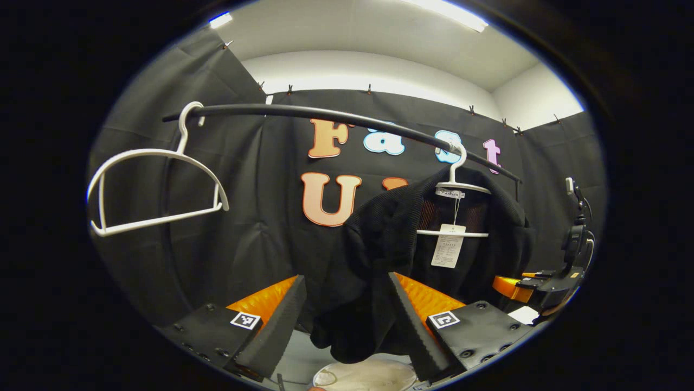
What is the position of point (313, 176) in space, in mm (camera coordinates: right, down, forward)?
(-171, -121, 898)

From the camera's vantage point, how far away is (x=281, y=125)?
0.952m

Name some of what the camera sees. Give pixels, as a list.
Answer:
- hamper (368, 374)

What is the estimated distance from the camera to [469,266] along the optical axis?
0.729 ft

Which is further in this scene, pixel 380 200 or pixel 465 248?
pixel 380 200

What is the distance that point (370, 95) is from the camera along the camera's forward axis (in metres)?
1.017

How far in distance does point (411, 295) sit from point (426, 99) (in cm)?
130.3

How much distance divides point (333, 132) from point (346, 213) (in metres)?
0.522

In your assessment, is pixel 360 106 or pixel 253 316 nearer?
pixel 253 316

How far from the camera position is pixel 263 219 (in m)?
0.900

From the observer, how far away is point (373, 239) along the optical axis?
1.043 ft

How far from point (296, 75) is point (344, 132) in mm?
998

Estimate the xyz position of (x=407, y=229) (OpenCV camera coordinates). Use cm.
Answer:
(9.5, 5.7, 24.9)

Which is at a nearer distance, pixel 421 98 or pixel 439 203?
pixel 439 203

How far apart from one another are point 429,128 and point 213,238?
4.310 feet

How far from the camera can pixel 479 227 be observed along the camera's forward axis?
0.234 meters

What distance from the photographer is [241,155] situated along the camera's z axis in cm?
76.9

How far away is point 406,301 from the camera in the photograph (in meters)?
0.089
